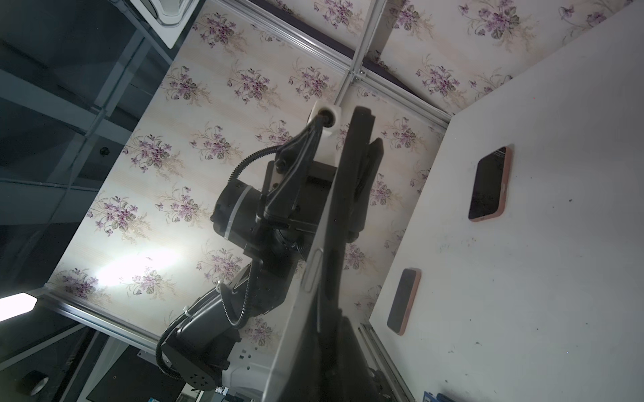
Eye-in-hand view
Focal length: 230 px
Input: Please report the distance between the lens and point x=184, y=199.
Output: Depth: 0.740 m.
Input: Please report the distance between the lens and point x=164, y=225.
Output: Depth: 0.726 m.
Input: Please report the distance between the lens and point x=387, y=130.
Output: Depth: 0.827 m.
Input: Please report the distance between the lens and point x=472, y=27.
Output: Depth: 0.547 m.
Input: Please report the distance between the lens and point x=200, y=250.
Output: Depth: 0.735 m.
